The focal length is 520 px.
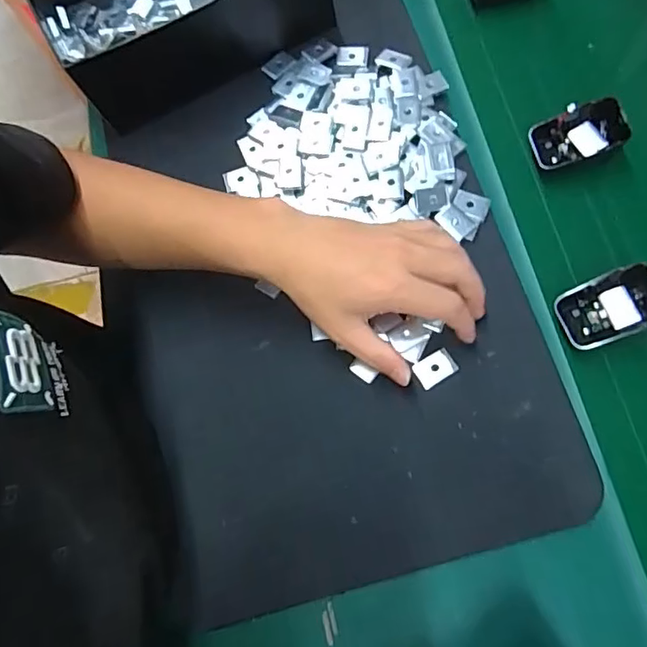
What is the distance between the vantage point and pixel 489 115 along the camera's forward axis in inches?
19.49

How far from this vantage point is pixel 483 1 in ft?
1.55

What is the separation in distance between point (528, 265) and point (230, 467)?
0.27 meters

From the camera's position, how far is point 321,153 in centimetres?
43.0

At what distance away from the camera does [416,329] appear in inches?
15.02

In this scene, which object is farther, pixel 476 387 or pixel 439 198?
pixel 439 198

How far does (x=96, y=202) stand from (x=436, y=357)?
0.26m

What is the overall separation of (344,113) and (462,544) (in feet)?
1.14

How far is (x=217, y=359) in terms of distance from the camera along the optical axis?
40.1 centimetres

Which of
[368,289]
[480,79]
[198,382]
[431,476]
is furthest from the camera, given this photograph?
[480,79]

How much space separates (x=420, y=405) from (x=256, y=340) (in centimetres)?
13.3

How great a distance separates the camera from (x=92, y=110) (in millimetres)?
452

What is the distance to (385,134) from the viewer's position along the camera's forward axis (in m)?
0.42

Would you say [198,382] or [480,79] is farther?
[480,79]

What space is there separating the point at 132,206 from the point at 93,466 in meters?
0.17

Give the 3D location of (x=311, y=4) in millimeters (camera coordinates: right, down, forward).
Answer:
(-10, -280, 450)

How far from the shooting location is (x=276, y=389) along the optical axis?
39.3 centimetres

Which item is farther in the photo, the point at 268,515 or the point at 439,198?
the point at 439,198

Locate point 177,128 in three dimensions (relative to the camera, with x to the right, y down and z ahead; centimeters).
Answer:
(-13.3, -18.0, 48.0)

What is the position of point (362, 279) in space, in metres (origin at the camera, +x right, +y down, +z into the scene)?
(0.025, -0.028, 0.324)

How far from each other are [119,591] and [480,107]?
1.613 ft

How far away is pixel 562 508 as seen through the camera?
33.9 cm

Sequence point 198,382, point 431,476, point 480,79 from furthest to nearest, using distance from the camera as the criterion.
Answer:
1. point 480,79
2. point 198,382
3. point 431,476
